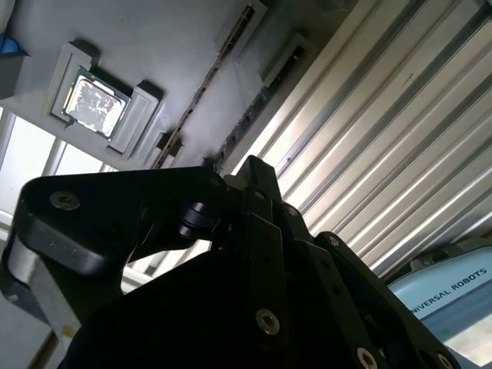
the square silver processor seen at 94,104 width (real) (centimetres) ... 3.5
estimated depth of the square silver processor seen at 94,104 (centimetres) ... 20.2
